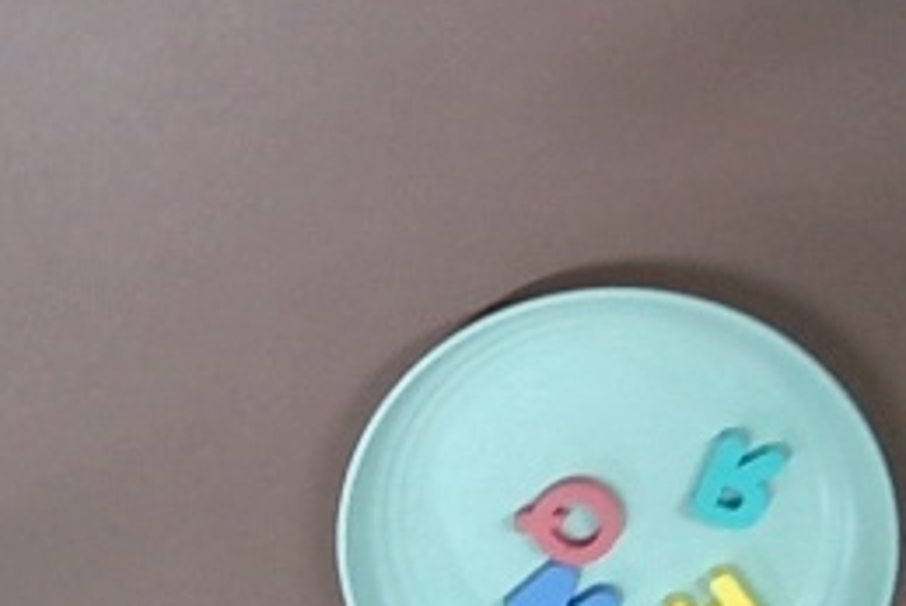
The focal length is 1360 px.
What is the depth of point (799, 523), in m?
0.501
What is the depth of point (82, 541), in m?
0.525
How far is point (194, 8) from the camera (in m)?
0.476
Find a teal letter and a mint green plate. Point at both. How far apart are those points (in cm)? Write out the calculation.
Teal letter: at (736, 478), depth ≈ 49.4 cm
Mint green plate: at (446, 562), depth ≈ 51.4 cm
Gap in the image plane ≈ 11.2 cm
Depth gap = 51.4 − 49.4 = 2.0 cm
Total distance = √(gap in the image plane² + depth gap²) = √(11.2² + 2.0²) = 11.4 cm
